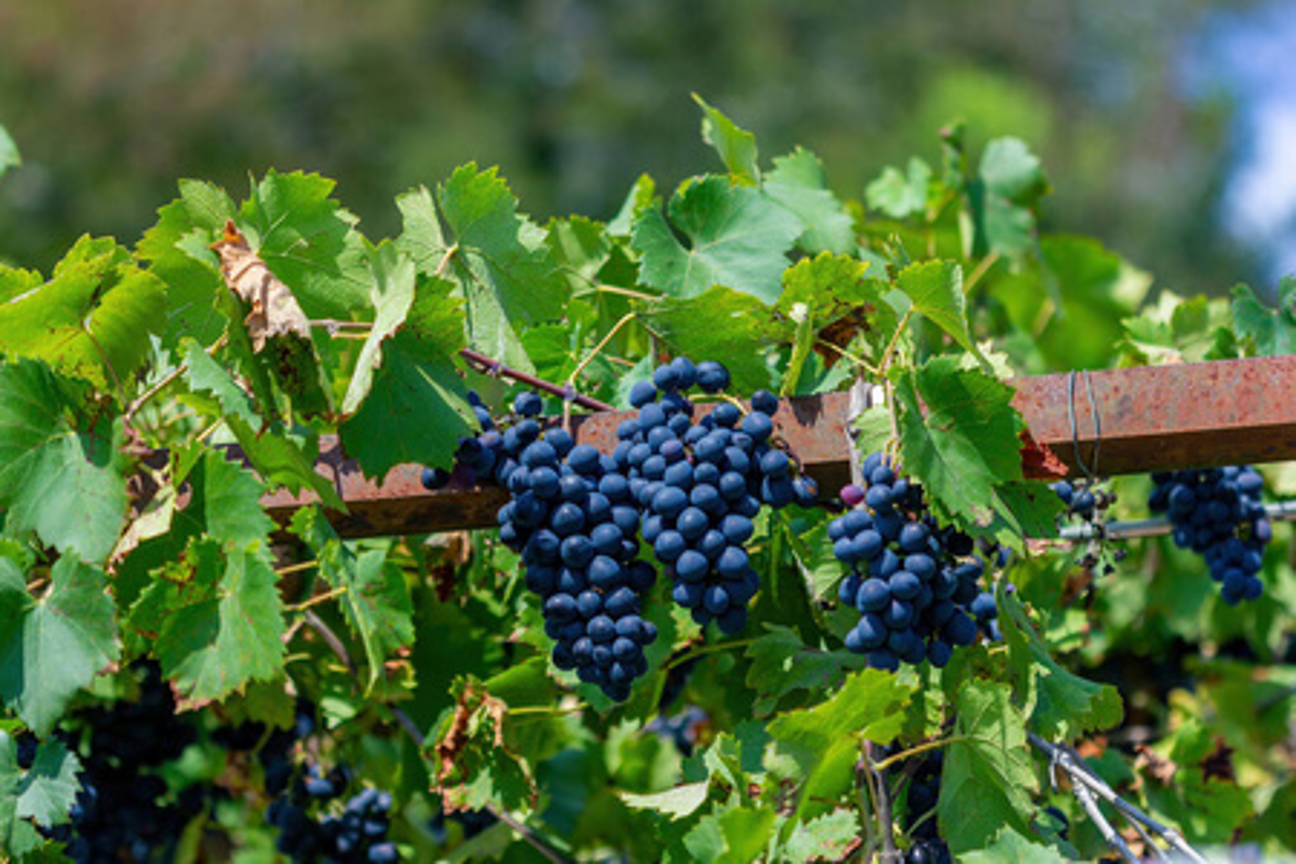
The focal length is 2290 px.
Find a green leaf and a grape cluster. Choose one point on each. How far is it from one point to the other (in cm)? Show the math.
Green leaf: pixel (485, 260), depth ~ 109.3 cm
Grape cluster: pixel (580, 551), depth ~ 99.5 cm
Offset across the image ~ 14.2 cm
Depth offset = 109.3 - 99.5 = 9.8 cm
Distance = sqrt(offset across the image**2 + depth offset**2) = sqrt(14.2**2 + 9.8**2) = 17.3 cm
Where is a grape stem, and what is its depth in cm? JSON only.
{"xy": [531, 381], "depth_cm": 106.8}
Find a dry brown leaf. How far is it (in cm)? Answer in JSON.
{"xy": [260, 292], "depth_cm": 98.2}
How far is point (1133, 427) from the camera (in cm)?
102.6
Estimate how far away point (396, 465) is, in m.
1.017
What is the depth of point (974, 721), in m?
0.993
